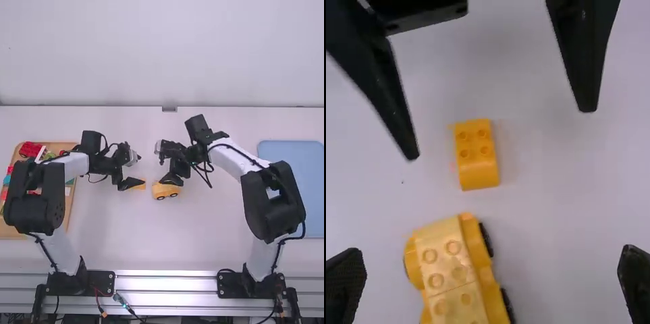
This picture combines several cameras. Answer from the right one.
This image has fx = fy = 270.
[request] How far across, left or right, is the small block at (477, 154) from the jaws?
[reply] My estimate is 1.0 cm left.
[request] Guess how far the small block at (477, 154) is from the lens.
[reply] The small block at (477, 154) sits about 21.2 cm away.
